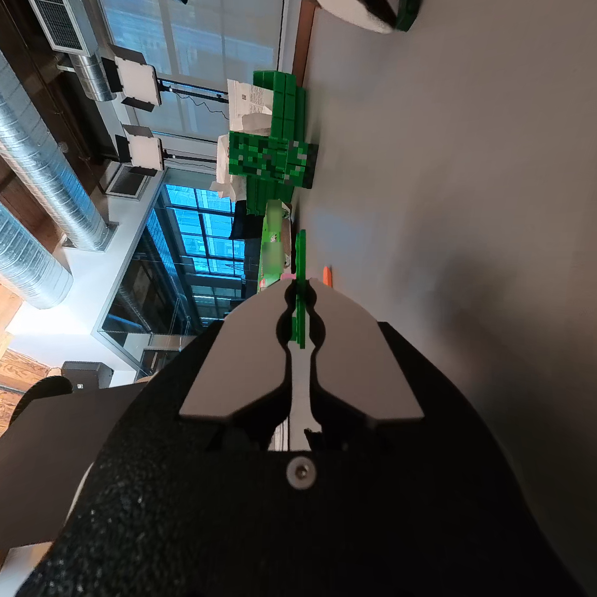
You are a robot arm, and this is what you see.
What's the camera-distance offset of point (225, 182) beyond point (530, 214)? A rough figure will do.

Something like 0.6 meters.

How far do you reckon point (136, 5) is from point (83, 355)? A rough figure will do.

It comes to 4.1 meters.

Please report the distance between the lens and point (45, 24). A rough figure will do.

Around 2.3 meters.

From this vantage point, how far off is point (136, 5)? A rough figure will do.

Approximately 2.8 meters.

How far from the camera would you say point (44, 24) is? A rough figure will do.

Close to 2.3 meters.

